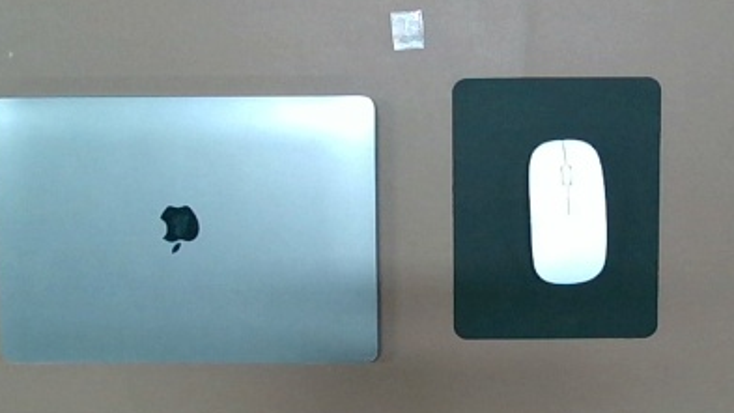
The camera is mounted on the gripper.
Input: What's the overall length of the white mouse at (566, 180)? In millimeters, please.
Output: 112 millimeters.
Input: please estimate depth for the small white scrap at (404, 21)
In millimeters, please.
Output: 561 millimeters.
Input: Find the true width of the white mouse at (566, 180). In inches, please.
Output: 2 inches.
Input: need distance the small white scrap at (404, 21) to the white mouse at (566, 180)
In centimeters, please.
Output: 18 centimeters.
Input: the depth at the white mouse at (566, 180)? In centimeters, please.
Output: 57 centimeters.
